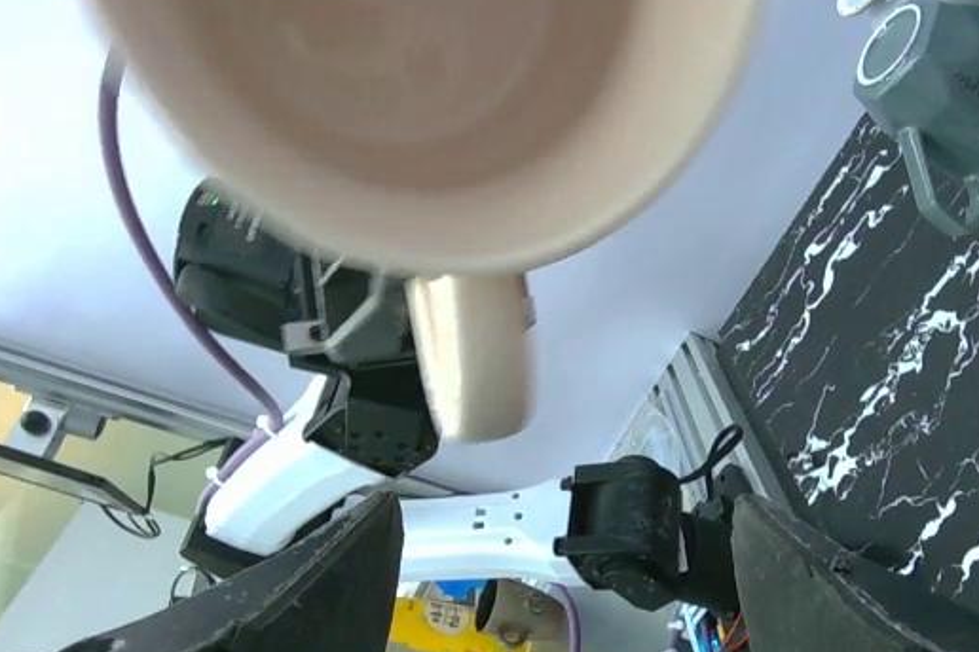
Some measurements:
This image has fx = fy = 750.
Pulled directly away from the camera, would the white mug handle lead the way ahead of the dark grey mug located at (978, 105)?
no
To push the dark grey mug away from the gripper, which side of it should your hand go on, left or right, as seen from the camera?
left
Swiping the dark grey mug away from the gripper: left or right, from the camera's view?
right
